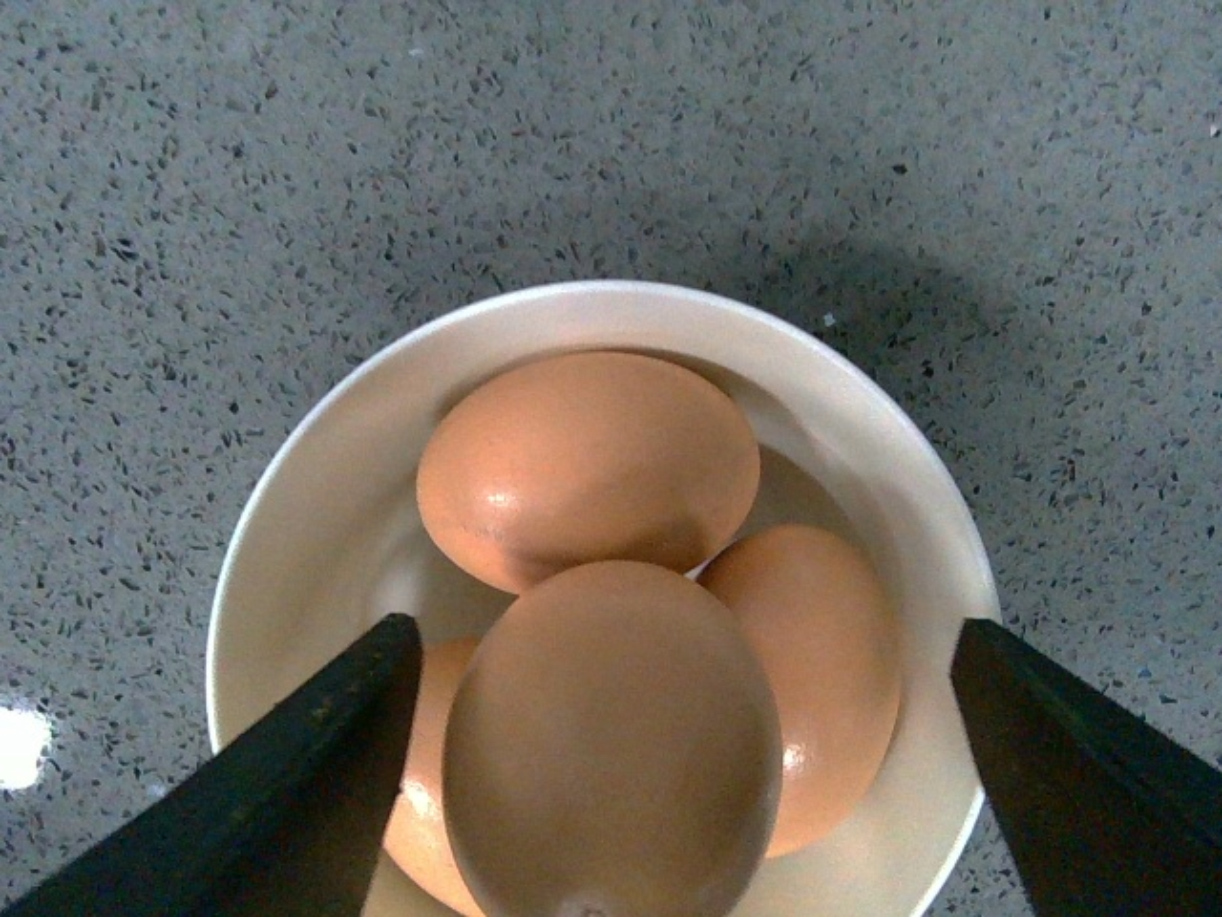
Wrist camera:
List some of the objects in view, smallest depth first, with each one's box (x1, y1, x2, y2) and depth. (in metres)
1. brown egg: [445, 562, 781, 917]; 0.083 m
2. brown egg: [416, 352, 760, 592]; 0.116 m
3. brown egg: [699, 525, 901, 856]; 0.121 m
4. white bowl: [206, 281, 999, 917]; 0.129 m

